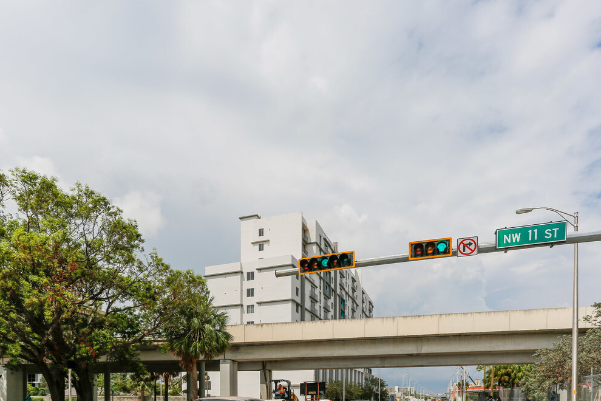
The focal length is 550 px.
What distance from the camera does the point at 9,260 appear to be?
32.3m

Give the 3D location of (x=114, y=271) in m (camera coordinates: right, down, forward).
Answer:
(-12.22, 4.68, 36.41)

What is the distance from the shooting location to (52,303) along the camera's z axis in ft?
107

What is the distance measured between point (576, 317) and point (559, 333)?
15.4 m

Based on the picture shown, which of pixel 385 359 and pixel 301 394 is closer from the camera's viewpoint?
pixel 385 359

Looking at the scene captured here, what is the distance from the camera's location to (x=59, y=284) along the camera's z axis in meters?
33.5

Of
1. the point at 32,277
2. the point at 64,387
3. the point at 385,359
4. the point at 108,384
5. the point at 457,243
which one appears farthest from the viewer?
the point at 108,384

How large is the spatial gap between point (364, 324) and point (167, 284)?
15882 millimetres

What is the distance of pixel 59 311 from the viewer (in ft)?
111

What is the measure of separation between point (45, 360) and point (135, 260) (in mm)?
9119

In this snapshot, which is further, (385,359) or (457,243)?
(385,359)

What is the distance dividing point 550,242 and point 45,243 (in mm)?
27280

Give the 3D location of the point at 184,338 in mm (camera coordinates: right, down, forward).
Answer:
(-8691, 10271, 41596)

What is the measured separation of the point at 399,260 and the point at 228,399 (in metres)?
8.38

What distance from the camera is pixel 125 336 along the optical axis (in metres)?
38.4

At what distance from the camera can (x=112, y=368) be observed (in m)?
54.2

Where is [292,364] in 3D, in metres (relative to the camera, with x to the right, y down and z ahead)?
(-0.72, 14.44, 49.09)

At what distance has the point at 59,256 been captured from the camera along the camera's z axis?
33.4 metres

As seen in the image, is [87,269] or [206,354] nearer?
[87,269]

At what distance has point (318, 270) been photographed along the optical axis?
19665 millimetres

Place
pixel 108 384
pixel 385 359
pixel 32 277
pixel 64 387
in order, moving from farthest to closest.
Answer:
pixel 108 384 > pixel 385 359 > pixel 64 387 > pixel 32 277

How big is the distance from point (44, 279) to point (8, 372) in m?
24.9

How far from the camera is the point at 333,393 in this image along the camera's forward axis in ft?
249
